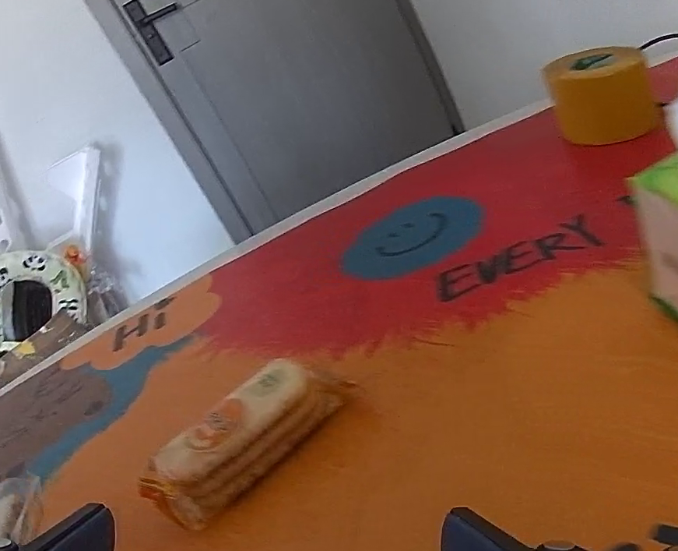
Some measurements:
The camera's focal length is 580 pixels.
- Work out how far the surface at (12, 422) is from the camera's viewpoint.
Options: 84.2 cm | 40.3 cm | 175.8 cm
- 40.3 cm
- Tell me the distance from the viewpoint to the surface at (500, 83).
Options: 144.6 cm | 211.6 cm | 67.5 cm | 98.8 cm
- 144.6 cm
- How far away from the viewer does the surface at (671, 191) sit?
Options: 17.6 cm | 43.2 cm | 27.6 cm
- 17.6 cm
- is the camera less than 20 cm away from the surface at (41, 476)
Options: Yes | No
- No
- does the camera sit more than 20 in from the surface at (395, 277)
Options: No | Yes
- No
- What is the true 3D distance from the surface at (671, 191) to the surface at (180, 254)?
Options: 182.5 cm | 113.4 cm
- 182.5 cm
